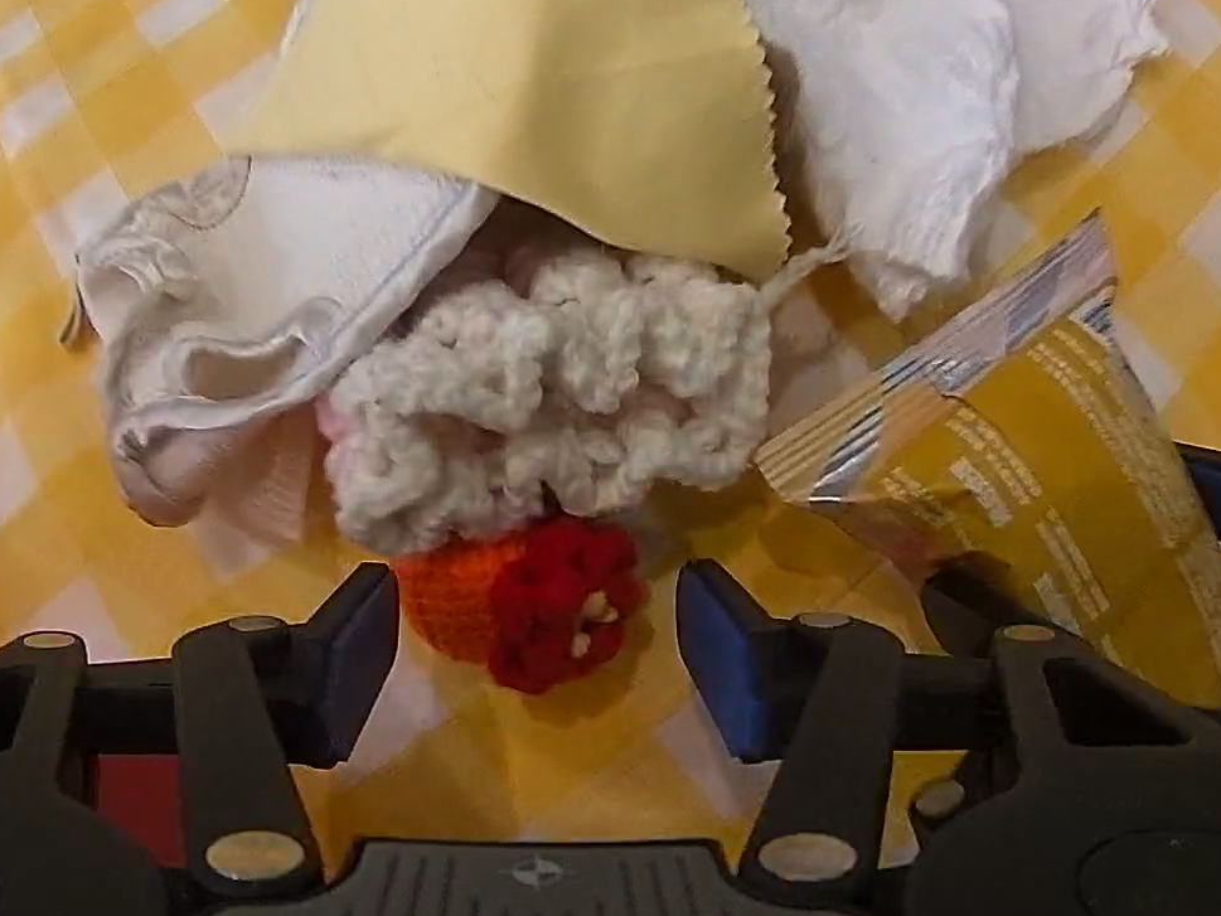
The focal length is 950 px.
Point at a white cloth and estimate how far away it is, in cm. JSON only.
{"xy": [232, 287], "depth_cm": 21.3}
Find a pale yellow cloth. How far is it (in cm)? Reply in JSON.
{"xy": [513, 20], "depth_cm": 16.2}
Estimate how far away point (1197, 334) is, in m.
0.204
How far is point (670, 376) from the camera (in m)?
0.161
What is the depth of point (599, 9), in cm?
16.2
